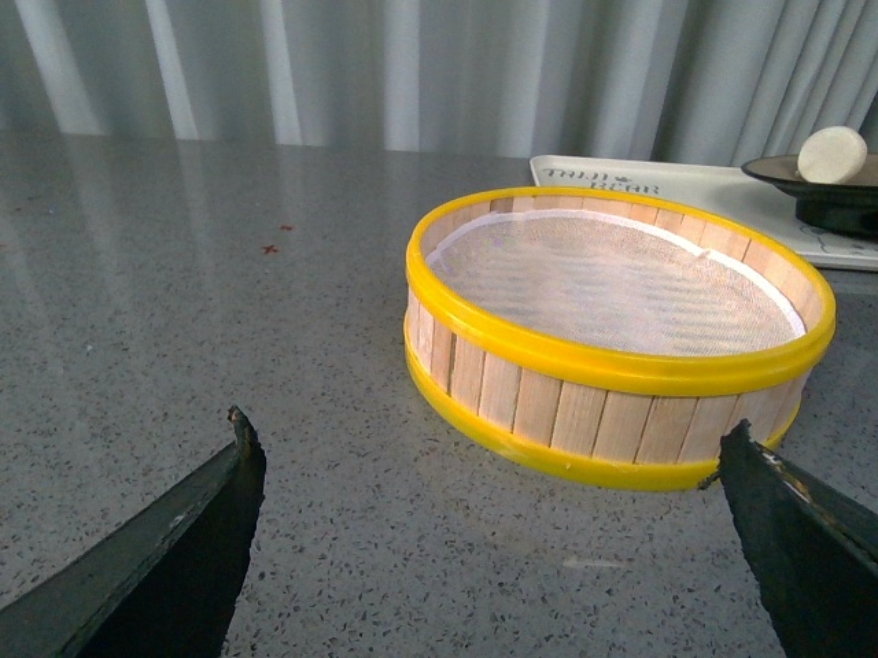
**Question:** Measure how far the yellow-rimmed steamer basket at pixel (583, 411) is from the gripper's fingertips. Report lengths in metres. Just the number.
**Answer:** 0.127

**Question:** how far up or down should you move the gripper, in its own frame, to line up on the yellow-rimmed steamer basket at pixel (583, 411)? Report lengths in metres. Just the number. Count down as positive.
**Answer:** 0.066

